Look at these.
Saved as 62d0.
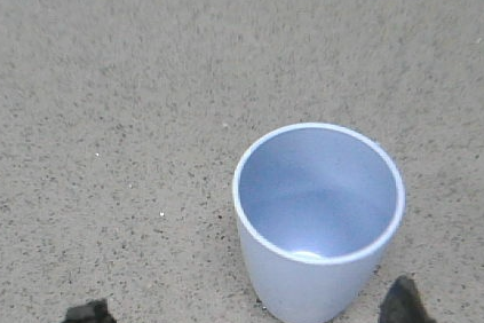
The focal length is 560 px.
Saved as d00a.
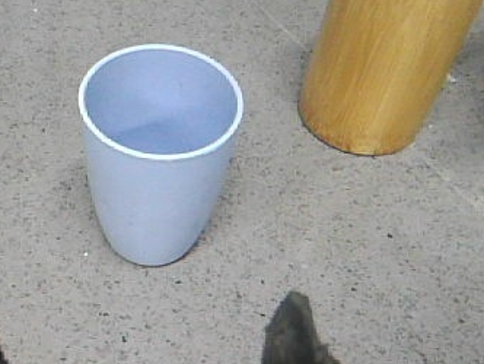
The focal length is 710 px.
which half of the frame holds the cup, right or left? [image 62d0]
right
